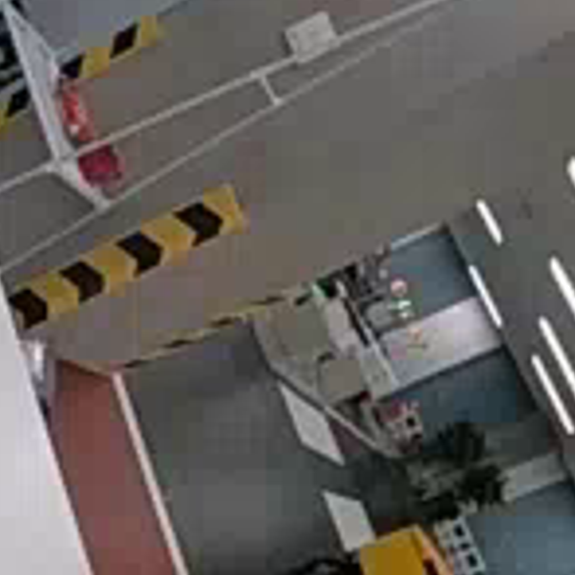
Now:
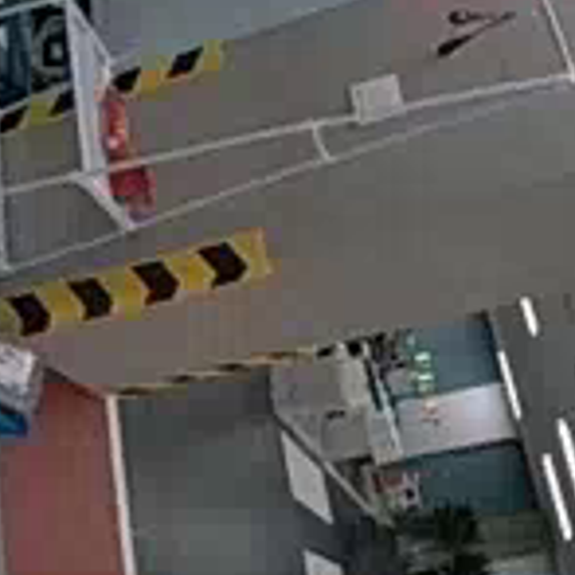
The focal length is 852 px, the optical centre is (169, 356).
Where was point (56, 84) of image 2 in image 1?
[5, 86]
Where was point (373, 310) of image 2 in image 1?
[348, 240]
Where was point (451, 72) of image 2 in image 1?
out of view
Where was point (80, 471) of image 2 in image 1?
[103, 449]
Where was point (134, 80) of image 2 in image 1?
[80, 66]
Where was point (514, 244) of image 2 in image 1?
[466, 147]
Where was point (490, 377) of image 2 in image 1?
[466, 292]
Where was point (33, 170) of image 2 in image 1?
[3, 171]
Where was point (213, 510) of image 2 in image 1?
[231, 467]
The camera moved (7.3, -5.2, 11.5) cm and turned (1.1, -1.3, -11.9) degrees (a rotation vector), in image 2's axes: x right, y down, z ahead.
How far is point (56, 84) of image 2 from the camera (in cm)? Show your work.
Same point in image 1: (5, 86)
Lens distortion: small
Corrected for the turn = (5, 86) rotated by (-1.1, 1.3, 11.9) degrees = (83, 79)
Shift in x = 83 - 56 = 27 px
Pixels from centre = 83 - 169 = -86 px
Depth = (focal length * move right - pixels from centre * move ahead) / shift = (852 * 7.3 - (-86) * 11.5) / 27 = (6219.6 - (-989)) / 27 = 7208.6 / 27 = 267.0 cm
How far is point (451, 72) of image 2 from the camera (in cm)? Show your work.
Same point in image 1: out of view, so can't triangulate
Depth by eye ~ 216.6 cm
